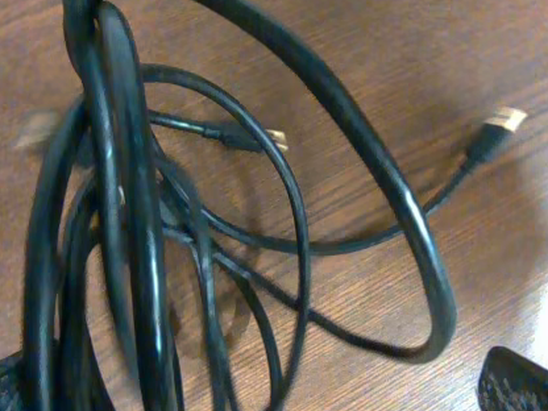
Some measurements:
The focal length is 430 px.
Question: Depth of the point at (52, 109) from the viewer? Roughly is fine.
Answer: 200 millimetres.

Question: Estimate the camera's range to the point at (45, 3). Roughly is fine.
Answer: 202 millimetres.

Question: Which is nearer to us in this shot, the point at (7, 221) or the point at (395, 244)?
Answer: The point at (7, 221).

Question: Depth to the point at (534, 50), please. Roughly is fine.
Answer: 244 millimetres.

